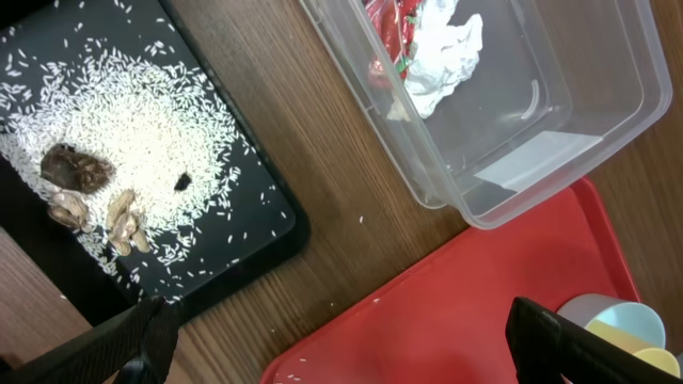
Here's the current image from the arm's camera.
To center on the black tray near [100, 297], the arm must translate left.
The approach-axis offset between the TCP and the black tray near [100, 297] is 0.154 metres.
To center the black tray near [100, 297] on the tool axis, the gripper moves 0.207 metres to the left and 0.138 metres down.
